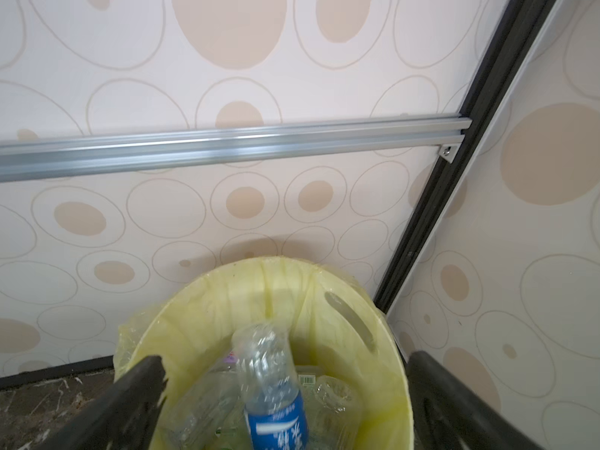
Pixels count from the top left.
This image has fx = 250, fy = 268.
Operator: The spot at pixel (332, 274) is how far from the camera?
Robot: about 31.8 cm
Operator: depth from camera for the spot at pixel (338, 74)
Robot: about 29.5 cm
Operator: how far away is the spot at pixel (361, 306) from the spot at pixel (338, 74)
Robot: about 25.6 cm
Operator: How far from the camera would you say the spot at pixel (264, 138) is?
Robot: about 29.8 cm
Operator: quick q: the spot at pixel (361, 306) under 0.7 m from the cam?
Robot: yes
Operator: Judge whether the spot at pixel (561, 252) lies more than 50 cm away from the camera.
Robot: no
